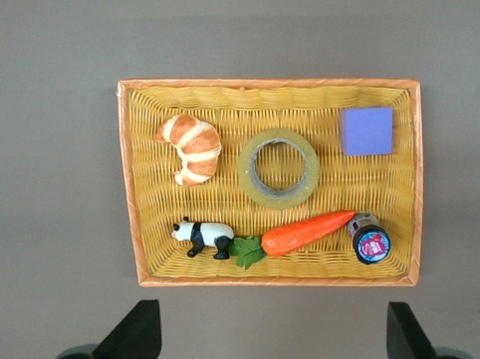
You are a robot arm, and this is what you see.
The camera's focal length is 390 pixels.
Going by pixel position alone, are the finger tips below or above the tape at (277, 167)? below
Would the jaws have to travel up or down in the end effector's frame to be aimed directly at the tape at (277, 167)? up
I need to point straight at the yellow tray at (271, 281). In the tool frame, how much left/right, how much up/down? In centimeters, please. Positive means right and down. -2.7, 11.3
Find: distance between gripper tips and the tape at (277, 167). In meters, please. 0.419
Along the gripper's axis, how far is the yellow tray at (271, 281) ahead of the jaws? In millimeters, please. 365
